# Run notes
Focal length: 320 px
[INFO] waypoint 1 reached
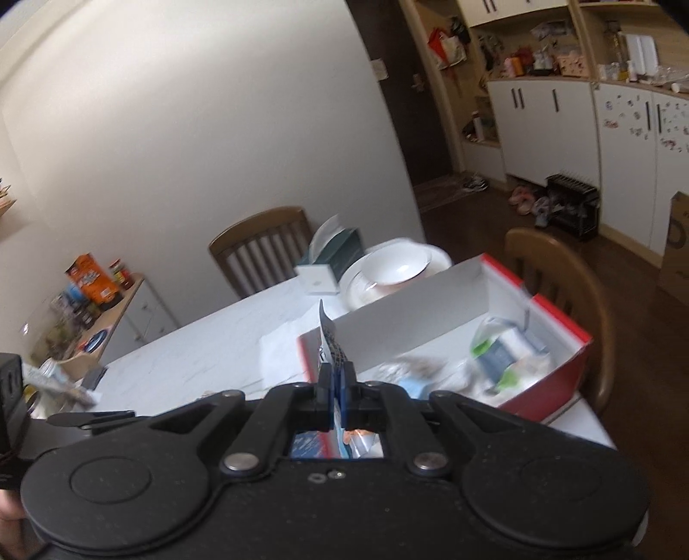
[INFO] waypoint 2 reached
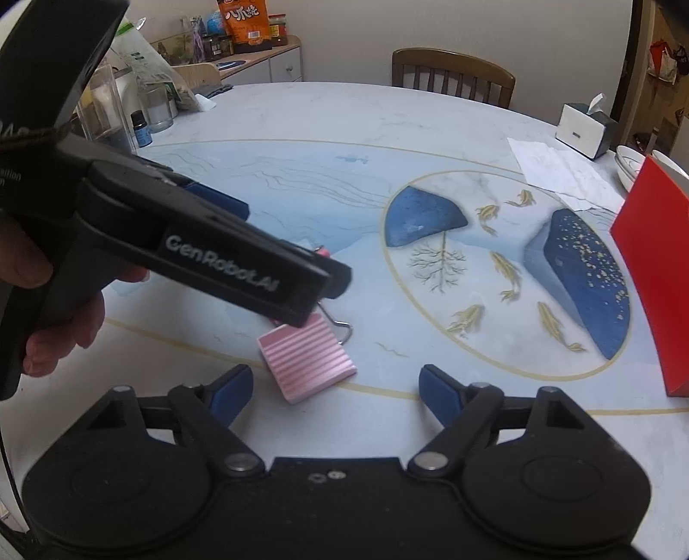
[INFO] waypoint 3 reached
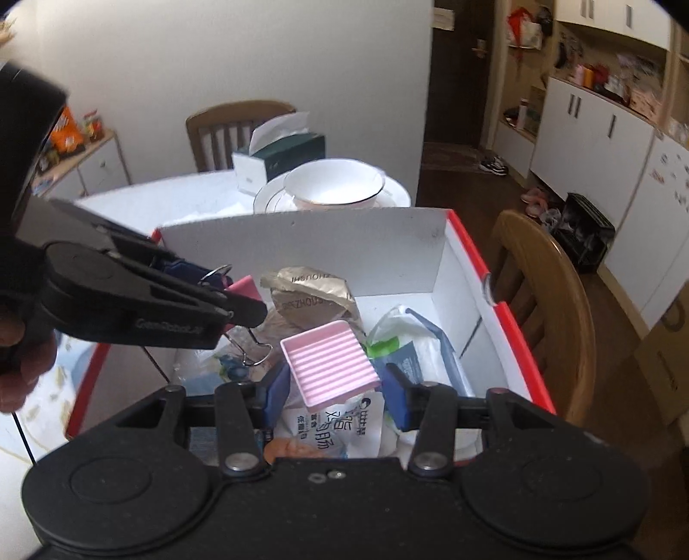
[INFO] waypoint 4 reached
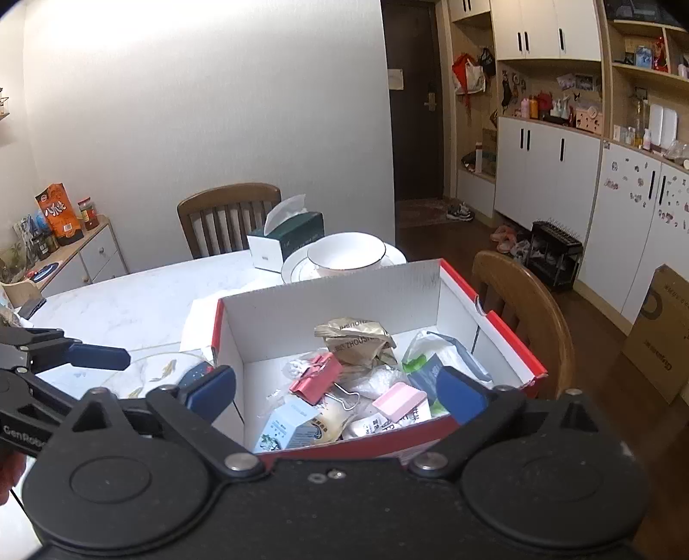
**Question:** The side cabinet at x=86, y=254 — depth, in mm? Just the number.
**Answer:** 943

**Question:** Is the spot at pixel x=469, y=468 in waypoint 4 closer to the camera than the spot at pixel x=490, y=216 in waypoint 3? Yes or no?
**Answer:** Yes

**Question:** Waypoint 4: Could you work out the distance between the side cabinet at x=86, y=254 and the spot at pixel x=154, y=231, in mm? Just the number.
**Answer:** 351

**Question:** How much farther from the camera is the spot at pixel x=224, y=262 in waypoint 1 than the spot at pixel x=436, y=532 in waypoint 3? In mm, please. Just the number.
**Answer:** 1290

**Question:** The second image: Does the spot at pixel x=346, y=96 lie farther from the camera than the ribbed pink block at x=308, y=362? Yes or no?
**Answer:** Yes

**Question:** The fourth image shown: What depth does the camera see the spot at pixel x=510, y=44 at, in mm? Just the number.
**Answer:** 1490

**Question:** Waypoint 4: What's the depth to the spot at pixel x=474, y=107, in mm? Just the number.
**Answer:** 2390

